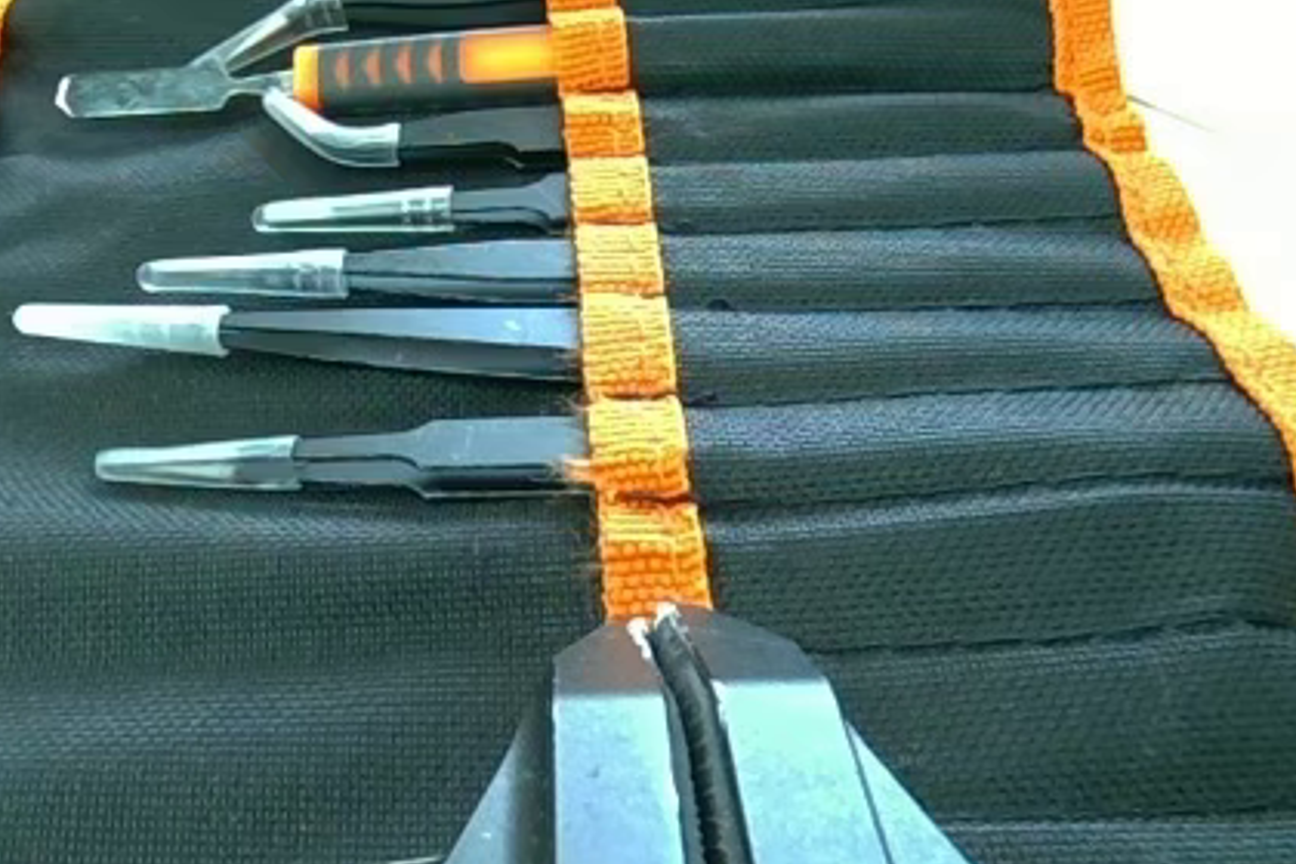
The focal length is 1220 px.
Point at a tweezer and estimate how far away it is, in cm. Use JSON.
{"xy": [482, 455], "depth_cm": 13.1}
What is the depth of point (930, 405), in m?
0.131
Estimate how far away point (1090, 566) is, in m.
0.117
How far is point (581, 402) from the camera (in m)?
0.137
